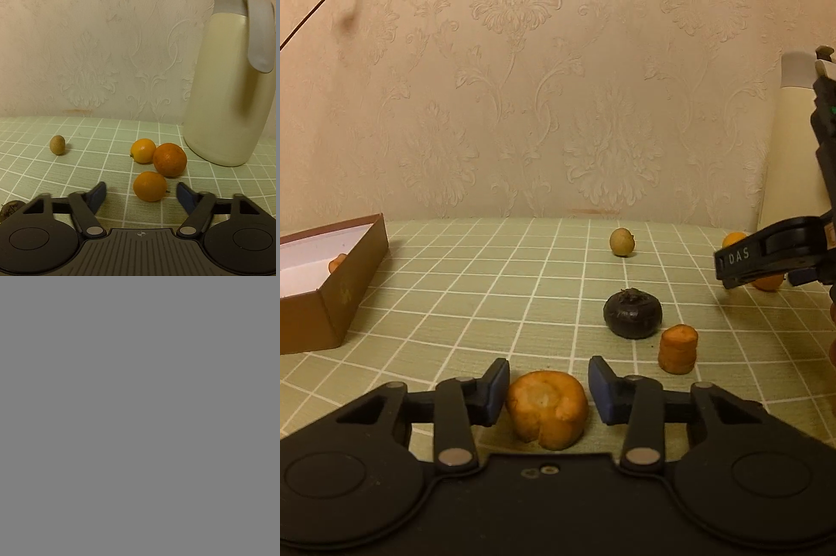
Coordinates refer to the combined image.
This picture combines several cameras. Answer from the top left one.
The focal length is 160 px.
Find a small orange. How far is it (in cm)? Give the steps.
Pixel: (150, 186)
Edges: (133, 182), (166, 190)
Apparent size = sqrt((166 - 133)^2 + (190 - 182)^2) = 34 px
True size ≈ 3.5 cm
Depth = focal length * true size / apparent size = 160 * 3.5 / 34 = 16.5 cm
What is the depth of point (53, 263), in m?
0.035
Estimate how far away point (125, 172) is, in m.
0.200
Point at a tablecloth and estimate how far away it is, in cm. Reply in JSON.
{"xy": [35, 170], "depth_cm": 18.6}
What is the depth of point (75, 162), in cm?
20.8
